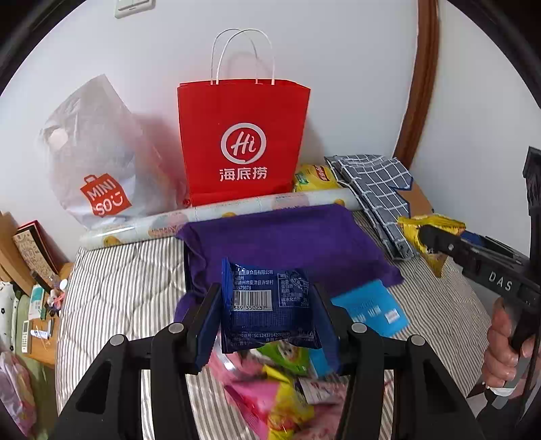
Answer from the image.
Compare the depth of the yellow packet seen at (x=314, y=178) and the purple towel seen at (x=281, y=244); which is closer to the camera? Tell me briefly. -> It's the purple towel.
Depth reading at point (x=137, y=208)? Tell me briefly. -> Its depth is about 33.8 centimetres.
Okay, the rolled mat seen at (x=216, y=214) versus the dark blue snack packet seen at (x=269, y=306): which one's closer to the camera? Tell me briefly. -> The dark blue snack packet sits closer.
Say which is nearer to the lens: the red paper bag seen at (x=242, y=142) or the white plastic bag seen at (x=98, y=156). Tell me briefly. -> That would be the white plastic bag.
